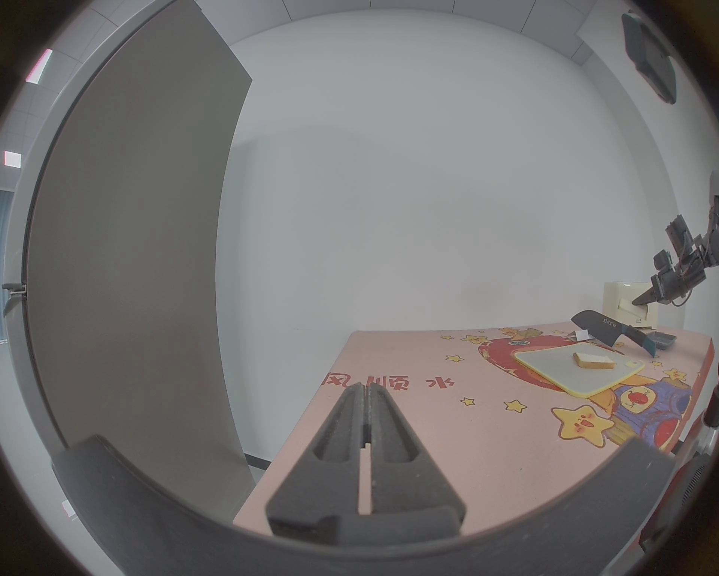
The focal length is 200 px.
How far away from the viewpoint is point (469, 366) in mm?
327

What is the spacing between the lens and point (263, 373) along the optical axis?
26.81 inches

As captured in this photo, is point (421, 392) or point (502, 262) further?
point (502, 262)

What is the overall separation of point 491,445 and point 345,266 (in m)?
0.573

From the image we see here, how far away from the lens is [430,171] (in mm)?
601

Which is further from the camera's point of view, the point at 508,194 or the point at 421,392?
the point at 508,194

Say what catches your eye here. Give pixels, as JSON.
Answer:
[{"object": "grey panel", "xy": [128, 263]}]

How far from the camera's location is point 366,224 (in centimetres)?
62.6

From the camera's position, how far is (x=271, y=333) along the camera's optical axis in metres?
0.670

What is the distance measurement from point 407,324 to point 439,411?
0.415 meters

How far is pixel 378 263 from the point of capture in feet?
2.052

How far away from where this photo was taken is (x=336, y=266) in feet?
2.096

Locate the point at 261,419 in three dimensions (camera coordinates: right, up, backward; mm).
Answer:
(-418, -574, -696)

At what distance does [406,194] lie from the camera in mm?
611

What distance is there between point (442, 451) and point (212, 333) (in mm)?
580

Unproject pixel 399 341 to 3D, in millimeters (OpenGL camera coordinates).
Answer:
(108, -145, -512)

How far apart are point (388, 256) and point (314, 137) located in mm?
540

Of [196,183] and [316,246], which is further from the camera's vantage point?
[316,246]
